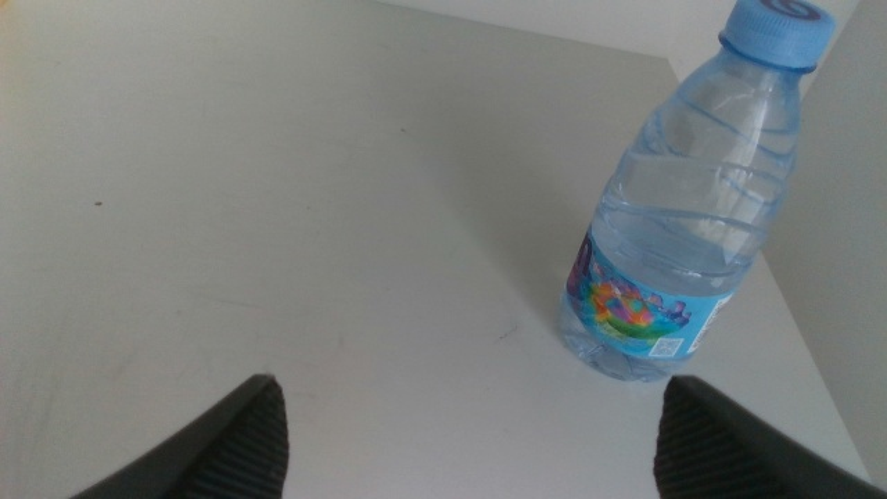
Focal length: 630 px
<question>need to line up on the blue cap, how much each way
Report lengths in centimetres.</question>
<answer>9.7 centimetres right, 6.6 centimetres up</answer>
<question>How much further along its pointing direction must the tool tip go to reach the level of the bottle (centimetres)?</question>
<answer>12.0 centimetres</answer>
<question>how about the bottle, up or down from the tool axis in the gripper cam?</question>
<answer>up</answer>
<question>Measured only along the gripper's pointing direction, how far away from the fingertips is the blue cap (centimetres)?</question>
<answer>10.7 centimetres</answer>
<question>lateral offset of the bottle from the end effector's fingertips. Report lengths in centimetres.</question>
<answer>8.4 centimetres right</answer>
